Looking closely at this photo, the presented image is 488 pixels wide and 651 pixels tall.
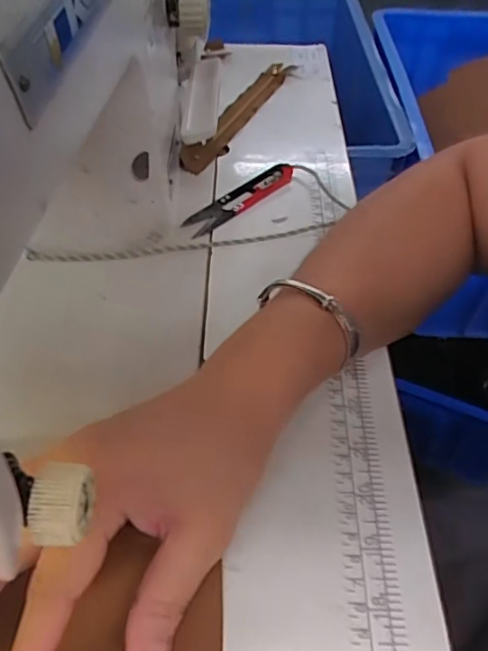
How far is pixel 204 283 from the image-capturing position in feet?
1.216

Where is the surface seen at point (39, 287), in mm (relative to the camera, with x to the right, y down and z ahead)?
(-132, -25, 359)

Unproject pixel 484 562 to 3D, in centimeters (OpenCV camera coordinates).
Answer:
(17.2, 16.8, 40.4)

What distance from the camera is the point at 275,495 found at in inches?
10.83

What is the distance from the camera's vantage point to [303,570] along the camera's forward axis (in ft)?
0.832

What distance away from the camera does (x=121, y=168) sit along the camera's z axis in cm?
33.4

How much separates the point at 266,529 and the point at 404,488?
72mm

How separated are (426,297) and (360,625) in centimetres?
17.0

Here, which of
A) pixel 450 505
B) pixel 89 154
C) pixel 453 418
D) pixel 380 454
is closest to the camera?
pixel 380 454

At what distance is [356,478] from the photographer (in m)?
0.284

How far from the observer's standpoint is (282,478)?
0.281 meters

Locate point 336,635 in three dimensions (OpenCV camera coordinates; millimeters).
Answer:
(39, 129, 238)

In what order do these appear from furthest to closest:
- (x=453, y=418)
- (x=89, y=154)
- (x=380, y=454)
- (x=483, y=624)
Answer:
(x=453, y=418)
(x=483, y=624)
(x=89, y=154)
(x=380, y=454)

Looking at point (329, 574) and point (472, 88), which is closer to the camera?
point (329, 574)

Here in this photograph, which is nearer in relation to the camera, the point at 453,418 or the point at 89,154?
the point at 89,154

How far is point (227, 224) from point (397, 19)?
23.02 inches

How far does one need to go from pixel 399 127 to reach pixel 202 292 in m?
0.369

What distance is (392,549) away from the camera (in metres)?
0.261

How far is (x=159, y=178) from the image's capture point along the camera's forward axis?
0.368 metres

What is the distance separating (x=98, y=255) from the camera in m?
0.381

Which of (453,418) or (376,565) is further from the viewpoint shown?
(453,418)

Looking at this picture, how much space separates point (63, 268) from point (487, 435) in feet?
2.130

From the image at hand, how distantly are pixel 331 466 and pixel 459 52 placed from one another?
74.0cm
